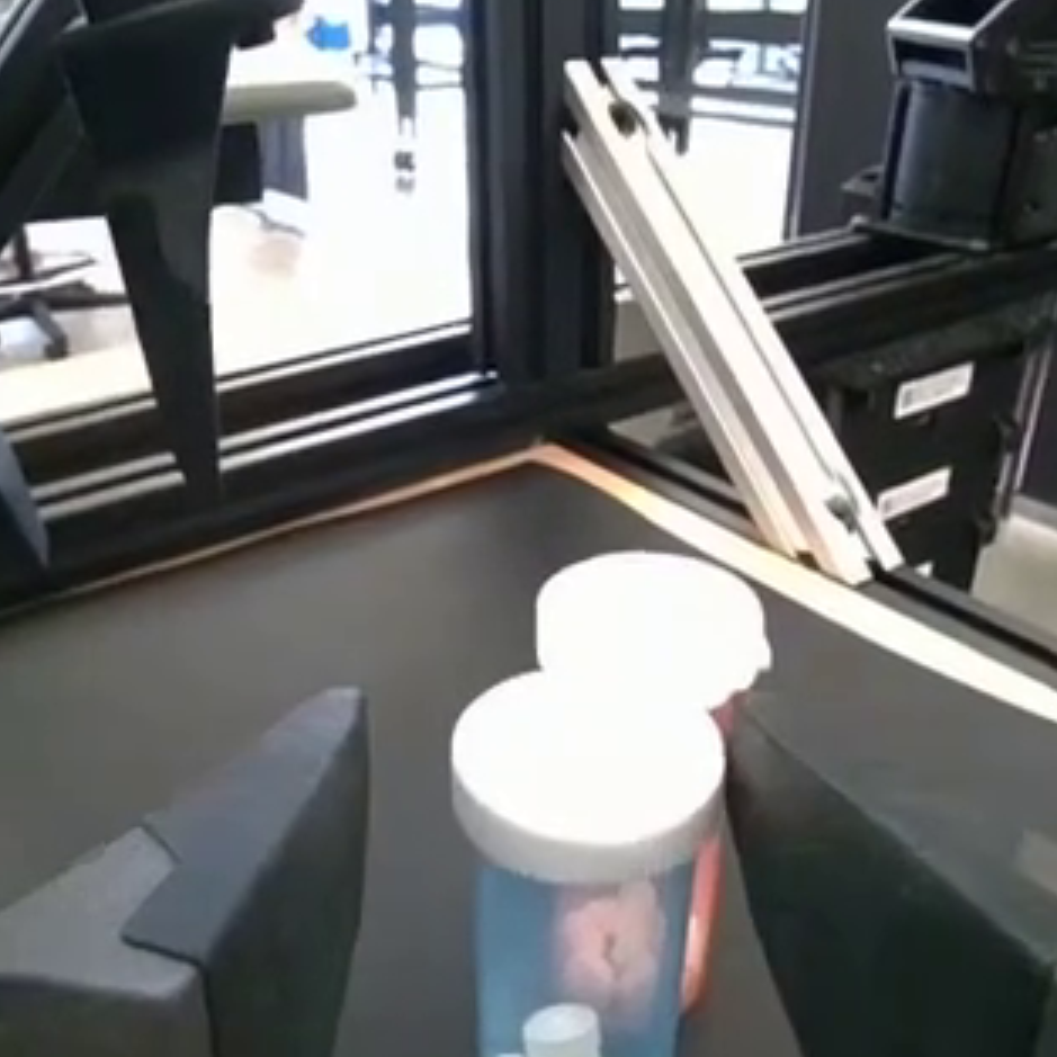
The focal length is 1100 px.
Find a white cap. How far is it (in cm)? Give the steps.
Location: (582, 761)
Opposite edges: (453, 764), (717, 802)
Size in pixels = sqrt((717 - 453)**2 + (802 - 764)**2) = 267 px
True size ~ 2.5 cm
Depth = focal length * true size / size in pixels = 1100 * 2.5 / 267 = 10.3 cm
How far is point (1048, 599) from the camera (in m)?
1.79
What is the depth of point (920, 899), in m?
0.07
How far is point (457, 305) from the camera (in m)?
0.36
